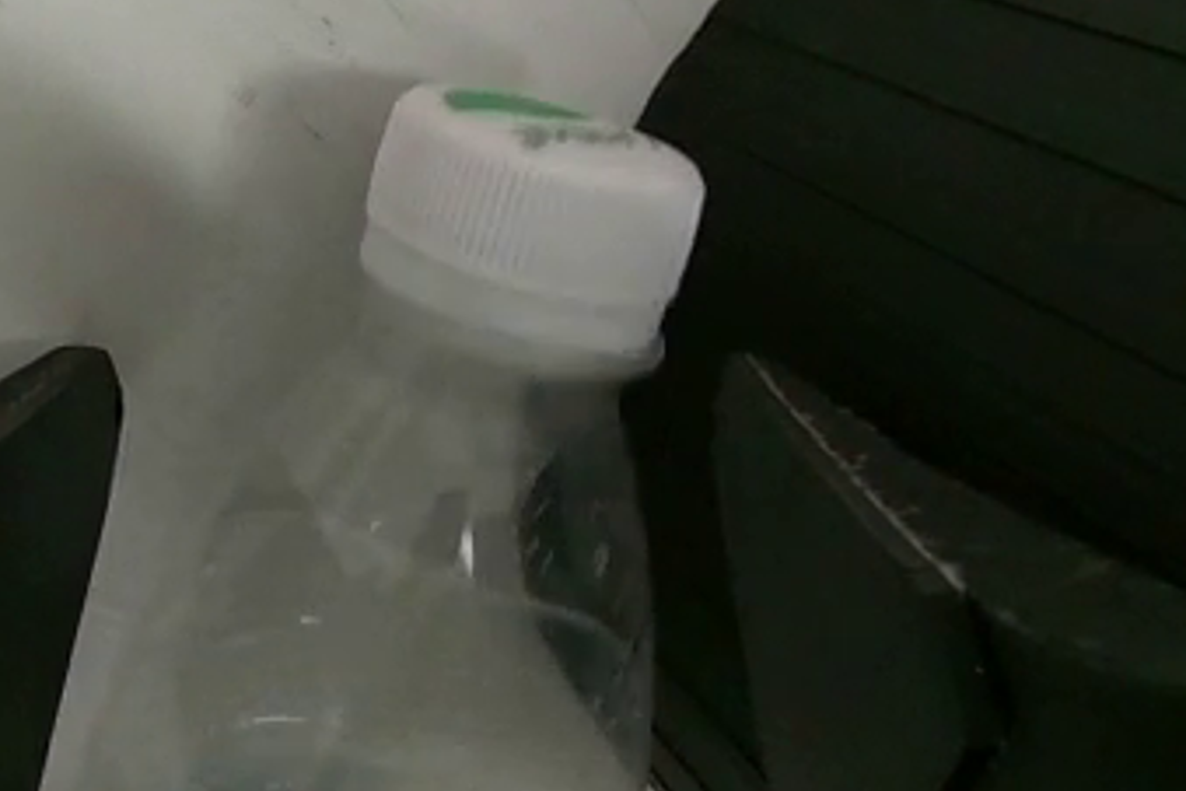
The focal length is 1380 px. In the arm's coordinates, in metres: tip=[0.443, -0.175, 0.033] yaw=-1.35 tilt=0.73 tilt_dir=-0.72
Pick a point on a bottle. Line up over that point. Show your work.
Bottle: pixel (362, 775)
Where the gripper would land: (407, 381)
Offset right in the picture ≈ -0.022 m
Offset up in the picture ≈ -0.023 m
Picture right, in the arm's axes = (cos(yaw), sin(yaw)) = (cos(-1.35), sin(-1.35)) = (0.219, -0.976)
Picture up, in the arm's axes = (-sin(yaw), cos(yaw)) = (0.976, 0.219)
Move = offset right × picture right + offset up × picture up = -0.022 × (0.219, -0.976) + (-0.023) × (0.976, 0.219) = (-0.027, 0.016) m
Goal = tip + move = (0.443, -0.175) + (-0.027, 0.016) = (0.416, -0.159) m
Distance to move = √((-0.027)² + 0.016²) = 0.031 m
Already lined up (within 0.02 m)? 0.031 ≥ 0.02, so no
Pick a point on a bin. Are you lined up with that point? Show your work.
Bin: pixel (1184, 110)
Where the gripper would land: (407, 381)
Offset right in the picture ≈ 0.060 m
Offset up in the picture ≈ 0.033 m
Picture right, in the arm's axes = (cos(yaw), sin(yaw)) = (cos(-1.35), sin(-1.35)) = (0.219, -0.976)
Picture up, in the arm's axes = (-sin(yaw), cos(yaw)) = (0.976, 0.219)
Move = offset right × picture right + offset up × picture up = 0.060 × (0.219, -0.976) + 0.033 × (0.976, 0.219) = (0.045, -0.051) m
Goal = tip + move = (0.443, -0.175) + (0.045, -0.051) = (0.488, -0.226) m
Distance to move = √(0.045² + (-0.051)²) = 0.068 m
Lined up (within 0.02 m)? 0.068 ≥ 0.02, so no
